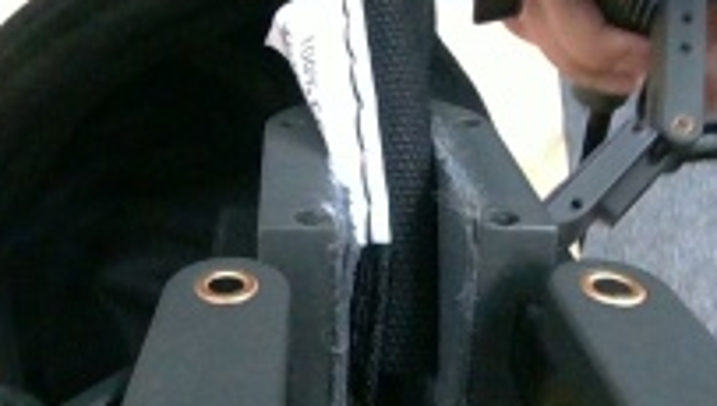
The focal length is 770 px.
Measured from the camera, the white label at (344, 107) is 95 mm away.
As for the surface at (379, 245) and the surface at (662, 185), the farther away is the surface at (662, 185).
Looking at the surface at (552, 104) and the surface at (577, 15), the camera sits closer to the surface at (577, 15).
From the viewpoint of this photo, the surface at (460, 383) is 87 mm away.
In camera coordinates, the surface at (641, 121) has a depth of 200 mm.
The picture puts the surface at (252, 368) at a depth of 64 mm.
